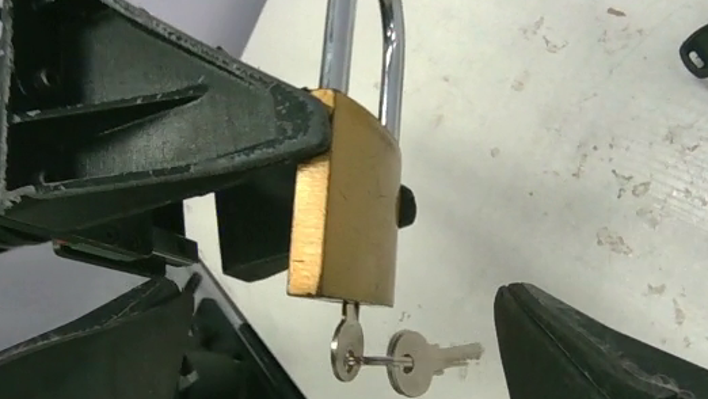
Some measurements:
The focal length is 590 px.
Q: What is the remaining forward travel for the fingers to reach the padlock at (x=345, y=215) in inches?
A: 0.5 in
